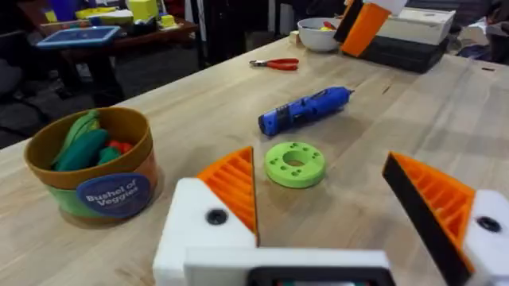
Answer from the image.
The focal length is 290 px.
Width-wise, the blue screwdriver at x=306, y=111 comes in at 4.7 centimeters.
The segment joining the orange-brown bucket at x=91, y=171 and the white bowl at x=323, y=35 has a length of 70.9 centimeters.
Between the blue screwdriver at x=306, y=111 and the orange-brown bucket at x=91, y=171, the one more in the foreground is the orange-brown bucket.
